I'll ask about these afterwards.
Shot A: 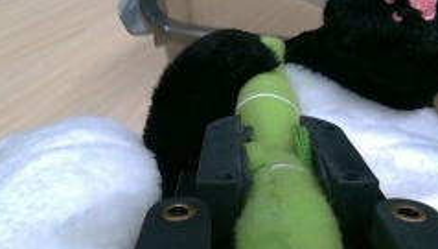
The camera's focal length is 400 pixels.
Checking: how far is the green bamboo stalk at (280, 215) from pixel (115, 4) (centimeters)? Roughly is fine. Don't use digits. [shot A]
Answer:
Forty-four centimetres.
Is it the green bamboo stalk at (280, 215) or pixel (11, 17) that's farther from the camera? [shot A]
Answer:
Pixel (11, 17).
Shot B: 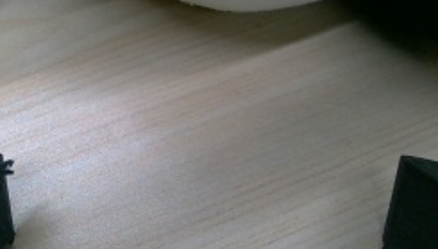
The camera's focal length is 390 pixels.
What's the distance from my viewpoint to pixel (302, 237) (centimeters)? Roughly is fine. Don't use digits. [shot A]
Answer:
Seven centimetres.
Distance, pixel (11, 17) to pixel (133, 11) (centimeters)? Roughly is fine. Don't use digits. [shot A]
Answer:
Twenty-four centimetres.
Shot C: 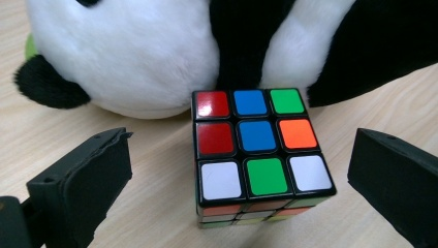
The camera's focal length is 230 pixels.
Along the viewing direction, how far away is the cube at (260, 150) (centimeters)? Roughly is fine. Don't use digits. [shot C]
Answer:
Eight centimetres.
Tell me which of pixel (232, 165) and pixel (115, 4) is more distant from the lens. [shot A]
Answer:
Pixel (115, 4).
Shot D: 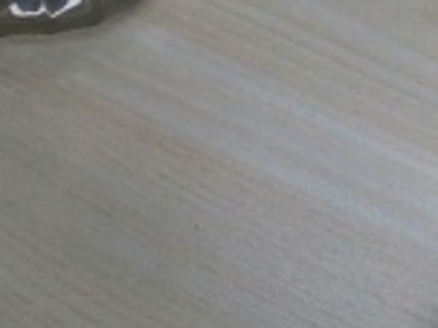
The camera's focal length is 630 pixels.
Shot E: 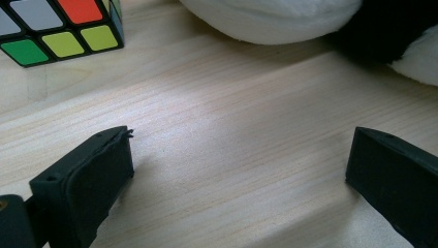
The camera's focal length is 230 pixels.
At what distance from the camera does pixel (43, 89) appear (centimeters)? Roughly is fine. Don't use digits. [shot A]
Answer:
Thirty-eight centimetres.
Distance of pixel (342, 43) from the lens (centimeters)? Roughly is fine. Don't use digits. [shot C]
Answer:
Eleven centimetres.
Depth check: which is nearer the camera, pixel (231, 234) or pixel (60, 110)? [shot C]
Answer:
Pixel (231, 234).
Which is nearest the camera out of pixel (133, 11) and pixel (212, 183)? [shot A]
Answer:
Pixel (212, 183).
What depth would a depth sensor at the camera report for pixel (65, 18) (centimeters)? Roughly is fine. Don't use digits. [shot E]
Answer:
Ten centimetres.
